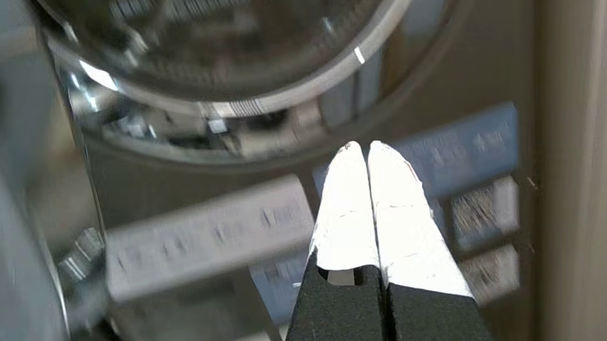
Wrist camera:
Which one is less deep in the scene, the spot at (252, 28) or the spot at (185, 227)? In this photo, of the spot at (252, 28) and the spot at (185, 227), the one closer to the camera is the spot at (252, 28).
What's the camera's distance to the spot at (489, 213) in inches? Measured from the camera, the spot at (489, 213) is 23.1 inches away.
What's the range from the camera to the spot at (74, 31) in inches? The image puts the spot at (74, 31) at a depth of 15.5 inches.
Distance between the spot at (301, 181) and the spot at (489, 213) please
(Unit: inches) A straight line from the spot at (301, 181) to the spot at (489, 213) would be 11.6 inches long.
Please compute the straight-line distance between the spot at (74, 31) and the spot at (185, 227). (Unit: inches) Between the spot at (74, 31) and the spot at (185, 227), the distance is 9.3 inches.
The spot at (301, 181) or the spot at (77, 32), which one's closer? Depth-wise, of the spot at (77, 32) and the spot at (301, 181), the nearer is the spot at (77, 32).
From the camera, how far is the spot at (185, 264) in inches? Looking through the camera, the spot at (185, 264) is about 21.0 inches away.
